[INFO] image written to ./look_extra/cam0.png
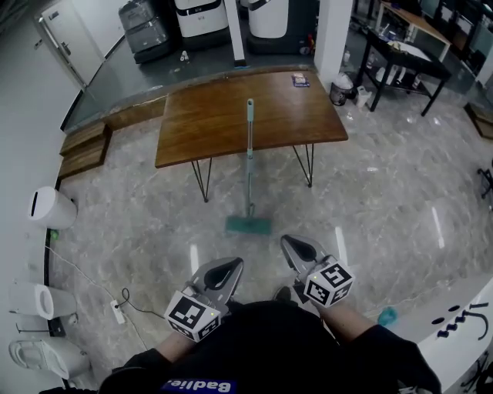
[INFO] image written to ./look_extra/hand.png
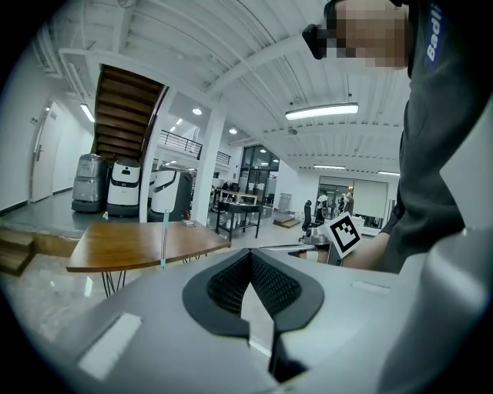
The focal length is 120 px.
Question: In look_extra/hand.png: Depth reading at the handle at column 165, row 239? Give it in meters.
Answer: 0.48

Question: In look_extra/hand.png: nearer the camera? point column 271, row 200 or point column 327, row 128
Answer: point column 327, row 128

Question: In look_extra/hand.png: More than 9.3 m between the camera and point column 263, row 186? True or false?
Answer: false

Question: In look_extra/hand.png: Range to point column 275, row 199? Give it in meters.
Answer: 5.43

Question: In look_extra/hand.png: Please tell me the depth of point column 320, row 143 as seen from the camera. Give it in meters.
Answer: 2.93

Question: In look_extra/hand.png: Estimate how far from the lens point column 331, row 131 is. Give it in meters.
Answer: 2.04

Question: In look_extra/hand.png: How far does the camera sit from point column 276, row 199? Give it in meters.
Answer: 5.42

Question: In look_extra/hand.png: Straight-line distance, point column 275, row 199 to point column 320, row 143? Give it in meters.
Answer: 3.18

